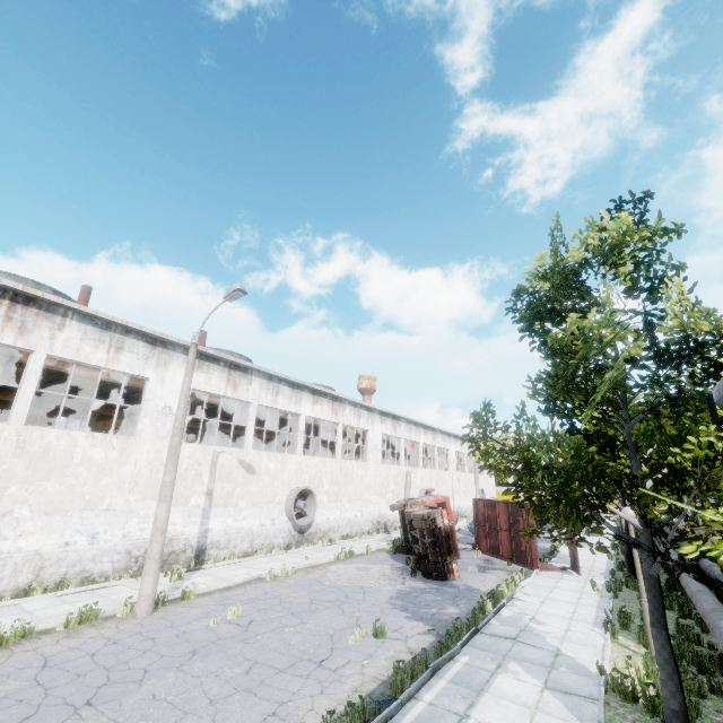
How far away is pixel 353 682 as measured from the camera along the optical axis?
7434 millimetres

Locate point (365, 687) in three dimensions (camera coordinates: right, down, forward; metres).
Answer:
(0.08, 6.57, 7.29)

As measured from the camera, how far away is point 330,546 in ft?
74.8

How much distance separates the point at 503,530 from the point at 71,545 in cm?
2009

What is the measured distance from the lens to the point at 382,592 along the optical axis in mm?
13586

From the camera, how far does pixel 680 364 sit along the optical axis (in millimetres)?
5609

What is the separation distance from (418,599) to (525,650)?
4472 mm

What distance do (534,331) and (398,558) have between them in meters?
17.0

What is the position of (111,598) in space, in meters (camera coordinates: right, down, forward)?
(-8.32, 7.87, 12.02)

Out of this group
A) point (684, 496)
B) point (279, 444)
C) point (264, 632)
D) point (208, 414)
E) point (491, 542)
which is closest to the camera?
point (684, 496)

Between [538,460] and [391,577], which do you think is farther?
[391,577]

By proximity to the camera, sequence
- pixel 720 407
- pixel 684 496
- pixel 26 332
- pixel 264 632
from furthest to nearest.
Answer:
pixel 26 332 > pixel 264 632 > pixel 684 496 > pixel 720 407

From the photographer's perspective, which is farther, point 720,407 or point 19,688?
point 19,688

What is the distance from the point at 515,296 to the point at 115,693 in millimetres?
10838

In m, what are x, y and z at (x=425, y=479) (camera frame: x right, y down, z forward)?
(6.61, 12.23, 37.44)

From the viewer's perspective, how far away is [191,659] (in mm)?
8180

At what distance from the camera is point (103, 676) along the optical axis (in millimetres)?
7387

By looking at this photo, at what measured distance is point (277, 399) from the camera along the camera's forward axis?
22.2m

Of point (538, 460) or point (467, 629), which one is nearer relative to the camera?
point (538, 460)

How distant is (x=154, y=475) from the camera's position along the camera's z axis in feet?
51.4

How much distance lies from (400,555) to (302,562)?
5.87 metres

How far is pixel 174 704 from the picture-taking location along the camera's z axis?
6.55m

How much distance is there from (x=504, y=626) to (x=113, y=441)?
1544cm
